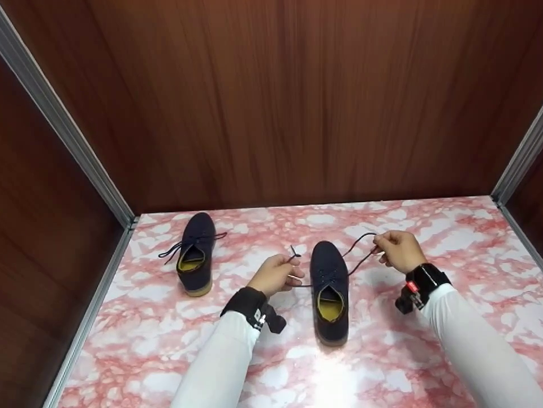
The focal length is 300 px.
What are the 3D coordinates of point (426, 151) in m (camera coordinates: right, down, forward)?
(0.436, -0.146, 0.808)

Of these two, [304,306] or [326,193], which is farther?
[326,193]

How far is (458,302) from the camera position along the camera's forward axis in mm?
465

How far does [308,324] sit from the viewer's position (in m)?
0.68

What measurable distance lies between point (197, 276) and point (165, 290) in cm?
10.9

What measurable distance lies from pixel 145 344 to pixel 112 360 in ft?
0.24

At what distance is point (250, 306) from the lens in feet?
1.74

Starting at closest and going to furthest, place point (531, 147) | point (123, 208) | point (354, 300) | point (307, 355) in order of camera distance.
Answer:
point (307, 355) < point (354, 300) < point (531, 147) < point (123, 208)

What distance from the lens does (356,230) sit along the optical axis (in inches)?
33.36

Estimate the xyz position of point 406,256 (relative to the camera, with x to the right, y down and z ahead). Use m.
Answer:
(0.262, 0.102, 0.560)

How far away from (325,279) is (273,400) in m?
0.26

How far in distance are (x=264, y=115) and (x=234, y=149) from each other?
135 millimetres

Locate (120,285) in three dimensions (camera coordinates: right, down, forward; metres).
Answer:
(-0.394, 0.212, 0.807)

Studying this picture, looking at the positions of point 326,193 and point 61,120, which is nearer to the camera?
point 61,120

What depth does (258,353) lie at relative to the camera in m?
0.64

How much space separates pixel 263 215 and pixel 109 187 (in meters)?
0.46

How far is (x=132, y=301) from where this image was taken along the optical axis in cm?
76.7

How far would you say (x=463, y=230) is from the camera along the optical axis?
807 millimetres

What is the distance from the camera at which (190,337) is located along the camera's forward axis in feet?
2.24

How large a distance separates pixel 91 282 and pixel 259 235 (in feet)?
1.58

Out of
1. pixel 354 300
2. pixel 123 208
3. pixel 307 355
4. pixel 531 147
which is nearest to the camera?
pixel 307 355

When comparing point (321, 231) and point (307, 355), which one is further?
point (321, 231)

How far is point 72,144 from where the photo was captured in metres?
0.78
